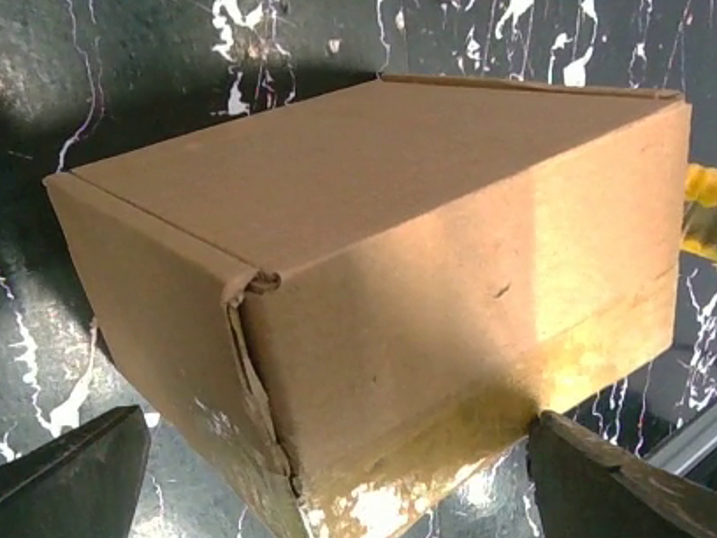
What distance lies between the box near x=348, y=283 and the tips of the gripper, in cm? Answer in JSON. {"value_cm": 5.4}
